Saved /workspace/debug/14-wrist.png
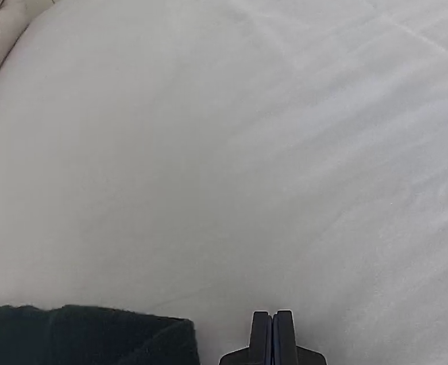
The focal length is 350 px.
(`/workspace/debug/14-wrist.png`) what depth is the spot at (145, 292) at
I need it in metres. 0.147m
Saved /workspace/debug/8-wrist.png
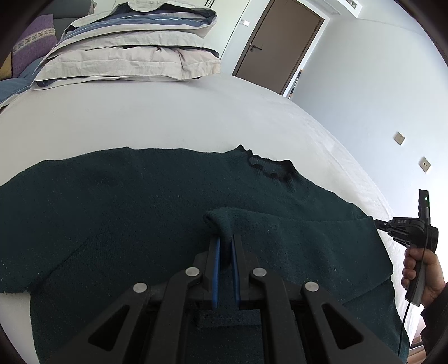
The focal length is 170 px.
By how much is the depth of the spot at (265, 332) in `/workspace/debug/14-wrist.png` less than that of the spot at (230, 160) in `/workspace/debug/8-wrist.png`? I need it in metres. 0.120m
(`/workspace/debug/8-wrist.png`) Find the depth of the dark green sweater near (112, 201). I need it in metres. 0.120m
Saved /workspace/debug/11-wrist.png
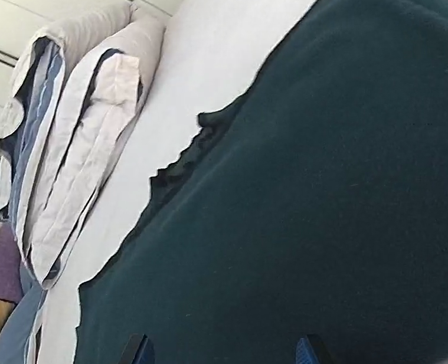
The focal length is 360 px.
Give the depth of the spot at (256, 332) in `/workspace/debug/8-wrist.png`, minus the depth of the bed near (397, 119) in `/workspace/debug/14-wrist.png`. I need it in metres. -0.057m
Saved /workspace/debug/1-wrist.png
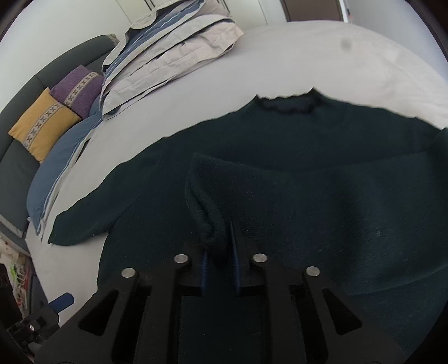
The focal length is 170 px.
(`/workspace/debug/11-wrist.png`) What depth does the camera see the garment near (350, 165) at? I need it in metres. 0.139m
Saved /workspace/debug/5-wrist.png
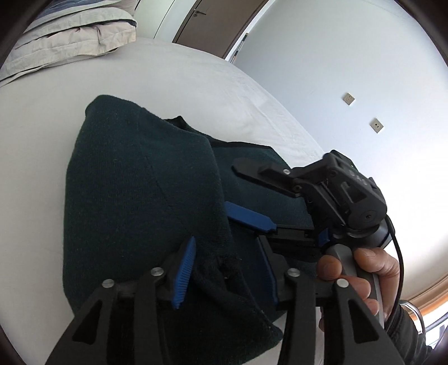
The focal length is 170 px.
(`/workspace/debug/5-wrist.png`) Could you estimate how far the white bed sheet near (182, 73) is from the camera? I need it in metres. 0.434m
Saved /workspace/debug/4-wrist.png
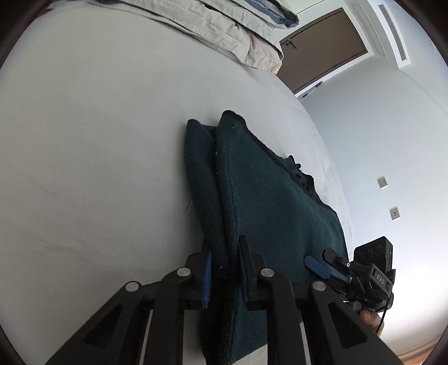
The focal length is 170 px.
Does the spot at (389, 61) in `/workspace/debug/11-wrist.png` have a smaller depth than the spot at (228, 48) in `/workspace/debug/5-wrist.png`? yes
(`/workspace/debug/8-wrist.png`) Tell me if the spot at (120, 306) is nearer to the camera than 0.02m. no
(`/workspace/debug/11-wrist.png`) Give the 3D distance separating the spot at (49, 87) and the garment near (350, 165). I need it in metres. 0.785m
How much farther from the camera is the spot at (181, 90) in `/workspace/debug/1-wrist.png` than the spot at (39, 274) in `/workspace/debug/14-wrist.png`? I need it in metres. 0.200m
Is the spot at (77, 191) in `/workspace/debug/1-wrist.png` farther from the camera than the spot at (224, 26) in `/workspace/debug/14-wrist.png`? yes
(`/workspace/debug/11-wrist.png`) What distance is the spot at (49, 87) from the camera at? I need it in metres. 0.751m
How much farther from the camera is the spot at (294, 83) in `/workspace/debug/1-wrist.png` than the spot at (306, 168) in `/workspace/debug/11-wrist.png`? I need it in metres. 0.072m
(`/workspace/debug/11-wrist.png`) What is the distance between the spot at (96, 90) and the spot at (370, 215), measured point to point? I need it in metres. 0.695m
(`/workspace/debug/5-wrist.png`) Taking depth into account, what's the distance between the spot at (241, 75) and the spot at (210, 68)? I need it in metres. 0.257m
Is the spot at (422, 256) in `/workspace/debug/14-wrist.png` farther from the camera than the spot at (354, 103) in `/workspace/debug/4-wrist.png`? no
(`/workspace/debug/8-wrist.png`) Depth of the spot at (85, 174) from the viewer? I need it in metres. 0.123m
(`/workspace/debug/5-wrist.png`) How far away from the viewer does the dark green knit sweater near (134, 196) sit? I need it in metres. 0.122m
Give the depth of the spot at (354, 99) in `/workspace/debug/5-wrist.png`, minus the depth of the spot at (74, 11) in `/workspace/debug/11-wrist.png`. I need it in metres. -1.052m
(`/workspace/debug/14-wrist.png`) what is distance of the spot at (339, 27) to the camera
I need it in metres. 0.210m
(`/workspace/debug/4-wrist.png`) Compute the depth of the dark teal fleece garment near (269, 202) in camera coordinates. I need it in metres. 0.191m
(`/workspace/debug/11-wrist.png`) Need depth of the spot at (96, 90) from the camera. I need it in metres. 0.711m
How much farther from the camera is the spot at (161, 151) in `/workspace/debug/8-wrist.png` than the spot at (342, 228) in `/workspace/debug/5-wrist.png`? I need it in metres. 0.066m
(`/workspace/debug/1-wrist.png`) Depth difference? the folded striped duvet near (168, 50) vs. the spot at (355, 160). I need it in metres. 0.317m
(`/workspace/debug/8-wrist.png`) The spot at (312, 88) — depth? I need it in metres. 1.811m
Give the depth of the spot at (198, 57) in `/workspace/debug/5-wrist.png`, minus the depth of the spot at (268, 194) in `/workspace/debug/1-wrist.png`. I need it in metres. 0.601m
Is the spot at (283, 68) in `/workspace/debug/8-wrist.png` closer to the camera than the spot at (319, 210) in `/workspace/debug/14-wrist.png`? no
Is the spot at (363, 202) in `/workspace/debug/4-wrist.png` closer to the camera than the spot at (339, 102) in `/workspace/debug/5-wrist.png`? no
